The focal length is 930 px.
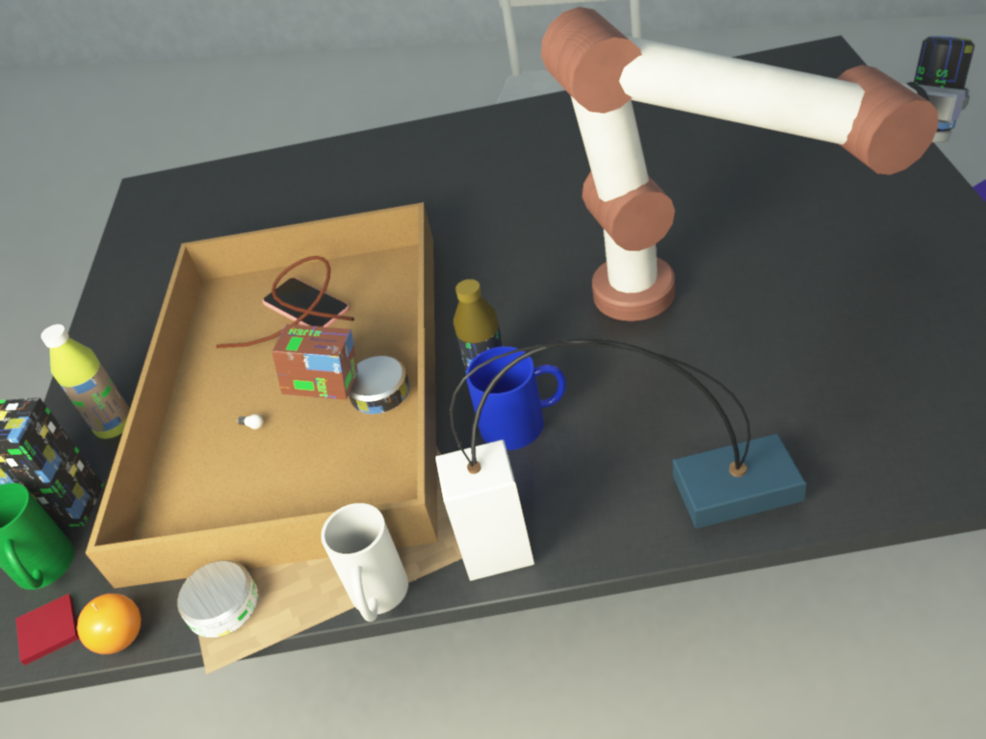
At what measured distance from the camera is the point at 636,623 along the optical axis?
6.611 ft

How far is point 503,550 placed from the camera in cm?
102.1

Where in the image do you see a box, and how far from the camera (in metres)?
[315, 361], 1.190 metres

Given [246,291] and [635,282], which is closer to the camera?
[635,282]

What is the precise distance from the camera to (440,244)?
59.56 inches

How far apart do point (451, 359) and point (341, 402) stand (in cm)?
16.5

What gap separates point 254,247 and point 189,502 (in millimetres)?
481

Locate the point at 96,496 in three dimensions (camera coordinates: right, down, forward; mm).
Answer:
(-527, 170, 1233)

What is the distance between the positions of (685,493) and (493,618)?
112.7 cm

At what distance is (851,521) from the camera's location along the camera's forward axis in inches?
40.34

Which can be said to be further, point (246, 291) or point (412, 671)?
point (412, 671)

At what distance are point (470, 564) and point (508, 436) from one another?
193 mm

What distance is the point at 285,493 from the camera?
1183 millimetres

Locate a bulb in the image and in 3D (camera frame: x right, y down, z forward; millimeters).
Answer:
[251, 420], at (-328, 70, 1261)

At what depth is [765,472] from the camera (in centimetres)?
104.5

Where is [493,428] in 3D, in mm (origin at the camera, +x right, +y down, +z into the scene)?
(1, 74, 1155)

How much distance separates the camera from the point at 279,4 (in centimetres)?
422.4

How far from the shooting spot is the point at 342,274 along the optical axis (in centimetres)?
149.3

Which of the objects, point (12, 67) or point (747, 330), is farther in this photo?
point (12, 67)
